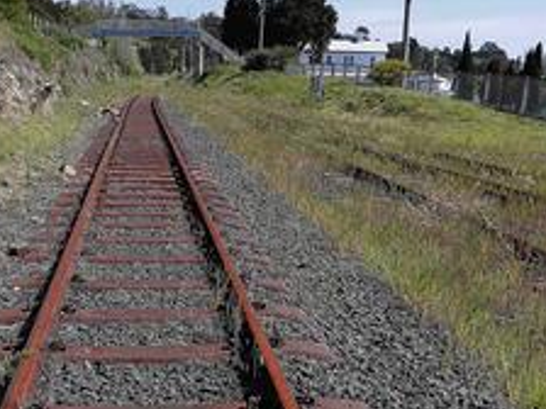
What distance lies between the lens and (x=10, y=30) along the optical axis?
3119cm

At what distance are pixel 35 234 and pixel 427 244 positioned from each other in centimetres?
408

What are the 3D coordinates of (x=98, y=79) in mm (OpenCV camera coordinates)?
(-11538, -8221, 57892)

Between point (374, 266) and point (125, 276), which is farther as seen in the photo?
point (374, 266)

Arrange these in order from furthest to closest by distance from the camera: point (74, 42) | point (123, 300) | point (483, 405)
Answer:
point (74, 42), point (123, 300), point (483, 405)

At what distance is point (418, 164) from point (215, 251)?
31.7ft

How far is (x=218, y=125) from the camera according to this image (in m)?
26.3

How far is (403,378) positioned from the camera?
5.25m

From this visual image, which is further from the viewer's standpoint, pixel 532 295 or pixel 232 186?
pixel 232 186

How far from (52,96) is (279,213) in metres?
18.9

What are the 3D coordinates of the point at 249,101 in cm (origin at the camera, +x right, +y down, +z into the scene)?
(-131, -538, 4697)

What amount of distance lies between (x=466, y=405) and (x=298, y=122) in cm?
2403

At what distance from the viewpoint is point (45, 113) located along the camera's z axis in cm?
2476

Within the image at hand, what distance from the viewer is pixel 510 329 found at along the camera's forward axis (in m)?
6.54

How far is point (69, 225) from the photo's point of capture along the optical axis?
926 cm

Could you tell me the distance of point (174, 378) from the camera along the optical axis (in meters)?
4.83

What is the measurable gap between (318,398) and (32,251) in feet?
13.8

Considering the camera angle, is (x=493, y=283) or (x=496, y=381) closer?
(x=496, y=381)

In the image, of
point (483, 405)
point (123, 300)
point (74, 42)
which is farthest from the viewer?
point (74, 42)

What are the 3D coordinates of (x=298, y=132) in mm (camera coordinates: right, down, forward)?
(647, -1923, 24420)

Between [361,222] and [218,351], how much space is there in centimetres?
549

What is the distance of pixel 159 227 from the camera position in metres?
9.33

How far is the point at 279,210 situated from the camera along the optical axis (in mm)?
11150
